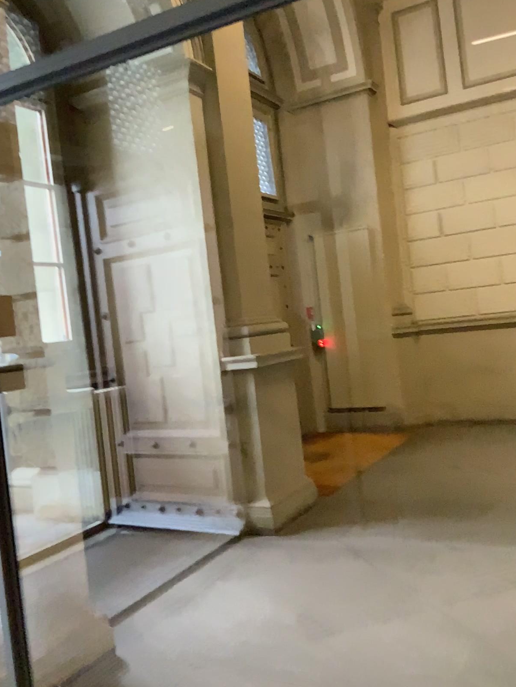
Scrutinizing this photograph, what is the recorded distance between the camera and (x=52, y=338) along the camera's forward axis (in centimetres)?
333

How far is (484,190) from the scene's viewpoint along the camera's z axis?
4.82 feet

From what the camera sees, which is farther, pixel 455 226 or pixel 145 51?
pixel 145 51

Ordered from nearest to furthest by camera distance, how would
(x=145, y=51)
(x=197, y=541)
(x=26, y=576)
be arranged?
1. (x=145, y=51)
2. (x=26, y=576)
3. (x=197, y=541)

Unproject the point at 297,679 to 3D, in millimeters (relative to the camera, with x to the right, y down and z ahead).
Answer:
(172, 1461, 3001)

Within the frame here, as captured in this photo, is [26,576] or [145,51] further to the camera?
[26,576]

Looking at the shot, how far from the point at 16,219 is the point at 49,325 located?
0.56 m

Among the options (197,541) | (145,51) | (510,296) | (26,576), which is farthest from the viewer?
(197,541)

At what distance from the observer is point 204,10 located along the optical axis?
5.45ft

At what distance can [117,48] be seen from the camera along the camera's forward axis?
179 centimetres

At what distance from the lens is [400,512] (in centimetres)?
502

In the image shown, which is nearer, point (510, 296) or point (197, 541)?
point (510, 296)

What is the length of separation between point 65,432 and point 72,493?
1.03 ft

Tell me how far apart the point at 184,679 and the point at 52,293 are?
1928mm

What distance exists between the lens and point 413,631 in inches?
131

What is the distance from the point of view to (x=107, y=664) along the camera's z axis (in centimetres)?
330

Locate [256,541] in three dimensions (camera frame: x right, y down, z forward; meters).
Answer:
(-0.02, 1.39, 4.83)

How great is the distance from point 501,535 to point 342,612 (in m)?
1.43

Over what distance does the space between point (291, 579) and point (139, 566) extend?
105 centimetres

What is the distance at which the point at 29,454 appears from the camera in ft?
10.2

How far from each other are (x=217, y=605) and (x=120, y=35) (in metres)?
3.08

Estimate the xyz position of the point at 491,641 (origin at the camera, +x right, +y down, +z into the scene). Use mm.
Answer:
(1062, 1359, 3173)

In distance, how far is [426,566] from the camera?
4100mm
